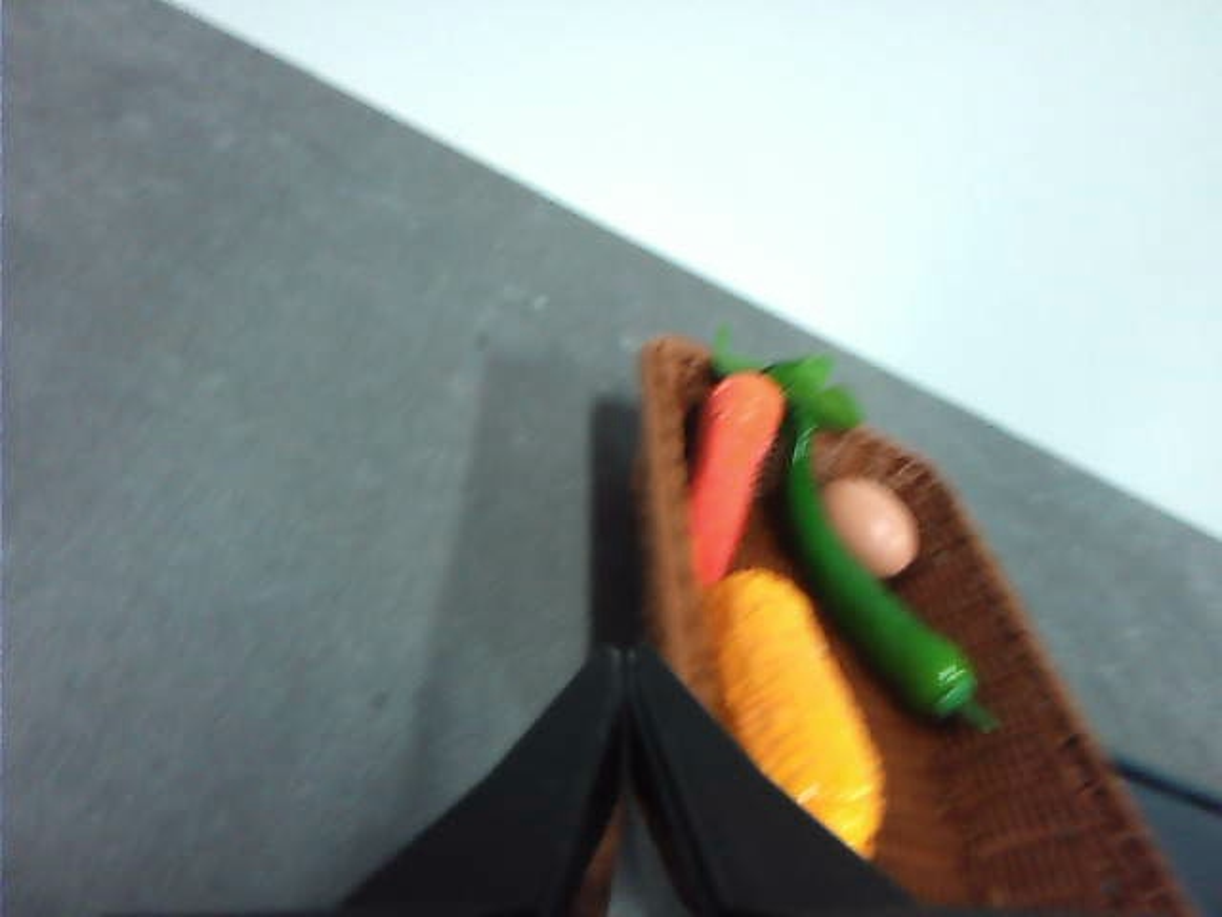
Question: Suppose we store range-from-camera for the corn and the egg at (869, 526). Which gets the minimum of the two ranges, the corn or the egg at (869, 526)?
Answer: the corn

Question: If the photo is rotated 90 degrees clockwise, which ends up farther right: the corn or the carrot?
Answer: the carrot

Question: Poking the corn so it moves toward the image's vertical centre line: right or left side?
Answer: right

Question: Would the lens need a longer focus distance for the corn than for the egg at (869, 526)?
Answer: no

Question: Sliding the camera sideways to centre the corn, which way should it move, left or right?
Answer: right

